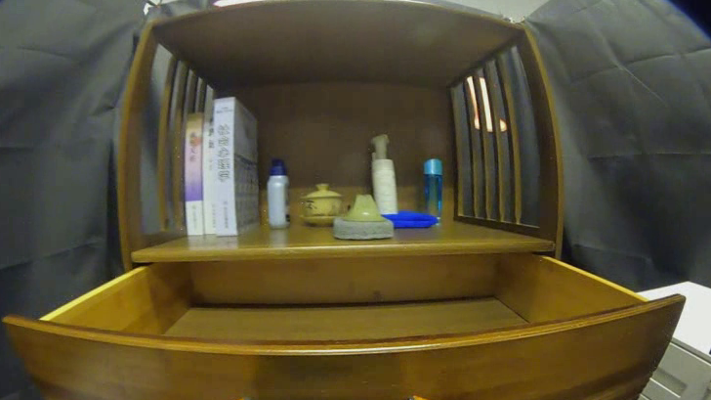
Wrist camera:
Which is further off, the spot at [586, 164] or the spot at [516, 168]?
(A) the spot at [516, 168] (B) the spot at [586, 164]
B
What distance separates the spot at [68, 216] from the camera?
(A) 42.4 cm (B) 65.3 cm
B
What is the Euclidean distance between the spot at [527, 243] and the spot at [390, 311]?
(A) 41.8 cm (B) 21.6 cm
B
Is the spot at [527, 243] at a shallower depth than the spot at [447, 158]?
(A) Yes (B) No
A
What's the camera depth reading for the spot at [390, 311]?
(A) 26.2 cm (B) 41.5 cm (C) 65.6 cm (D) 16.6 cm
B
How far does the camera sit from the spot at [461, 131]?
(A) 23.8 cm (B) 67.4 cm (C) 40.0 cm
B
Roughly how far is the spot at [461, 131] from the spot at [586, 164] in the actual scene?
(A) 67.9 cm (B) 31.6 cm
A
